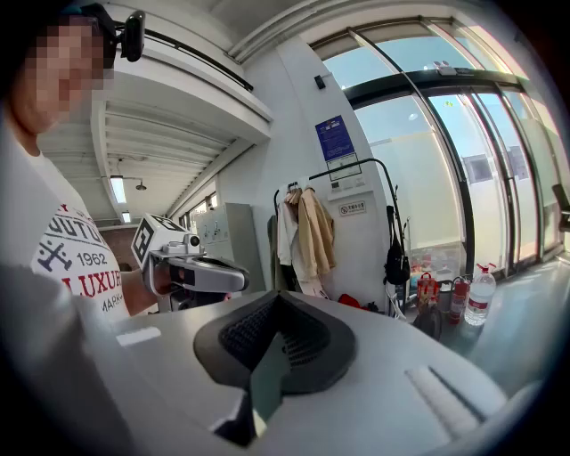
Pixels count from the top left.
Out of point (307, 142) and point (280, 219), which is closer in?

Point (280, 219)

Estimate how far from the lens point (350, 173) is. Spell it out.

One hundred twelve centimetres

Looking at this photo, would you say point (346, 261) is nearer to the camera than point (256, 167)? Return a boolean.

True

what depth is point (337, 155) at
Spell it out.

One hundred sixteen centimetres

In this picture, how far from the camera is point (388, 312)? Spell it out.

Eighty-four centimetres

